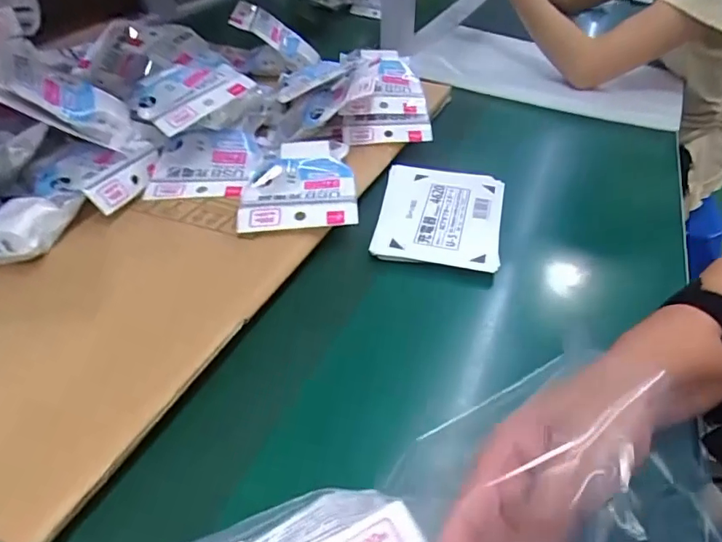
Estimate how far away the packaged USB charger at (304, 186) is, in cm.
47.5
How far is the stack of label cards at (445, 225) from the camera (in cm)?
50.0
